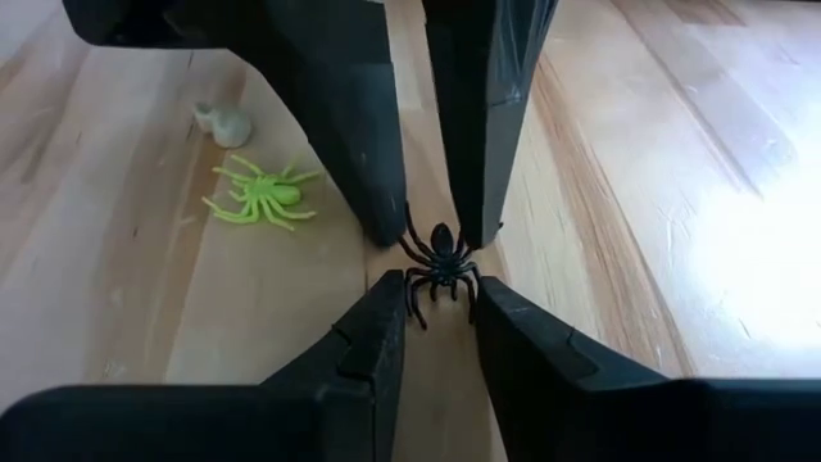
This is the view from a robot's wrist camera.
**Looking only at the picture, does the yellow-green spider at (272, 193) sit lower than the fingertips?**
no

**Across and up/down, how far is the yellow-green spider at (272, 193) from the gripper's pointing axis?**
0.051 m left, 0.021 m up

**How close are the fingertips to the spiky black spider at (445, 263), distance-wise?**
0.010 m

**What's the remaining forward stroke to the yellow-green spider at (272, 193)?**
0.026 m

